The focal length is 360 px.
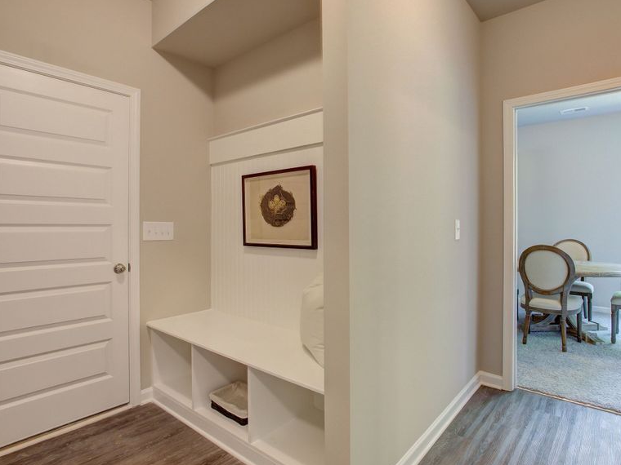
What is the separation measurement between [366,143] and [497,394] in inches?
81.8

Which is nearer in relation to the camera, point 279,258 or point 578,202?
point 279,258

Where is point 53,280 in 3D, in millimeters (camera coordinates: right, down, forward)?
(-1442, 268, 2009)

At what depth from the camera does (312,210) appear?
6.97 ft

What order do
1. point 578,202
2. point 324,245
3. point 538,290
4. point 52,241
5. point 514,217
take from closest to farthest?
point 324,245 → point 52,241 → point 514,217 → point 538,290 → point 578,202

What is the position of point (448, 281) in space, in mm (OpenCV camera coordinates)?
(817, 286, 2118)

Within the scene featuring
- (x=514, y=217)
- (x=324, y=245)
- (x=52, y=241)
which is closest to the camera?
(x=324, y=245)

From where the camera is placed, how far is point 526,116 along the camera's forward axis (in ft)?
15.3

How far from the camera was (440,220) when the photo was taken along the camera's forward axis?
6.56 ft

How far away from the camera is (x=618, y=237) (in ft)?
14.9

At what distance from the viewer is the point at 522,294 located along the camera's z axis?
15.3 feet

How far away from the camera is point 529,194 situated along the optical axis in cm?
510

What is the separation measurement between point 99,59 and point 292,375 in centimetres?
214

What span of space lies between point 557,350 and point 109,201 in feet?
12.7

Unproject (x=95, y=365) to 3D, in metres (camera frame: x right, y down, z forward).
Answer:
(-1.30, 0.81, 2.17)

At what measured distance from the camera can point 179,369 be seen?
8.32ft

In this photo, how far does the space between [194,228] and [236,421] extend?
1.37 meters

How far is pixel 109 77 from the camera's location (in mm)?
2205

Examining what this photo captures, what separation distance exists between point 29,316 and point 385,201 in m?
1.97

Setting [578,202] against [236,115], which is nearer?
[236,115]

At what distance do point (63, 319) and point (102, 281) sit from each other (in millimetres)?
283

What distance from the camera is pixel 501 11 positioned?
241 cm

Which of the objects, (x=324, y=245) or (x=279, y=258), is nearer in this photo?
(x=324, y=245)
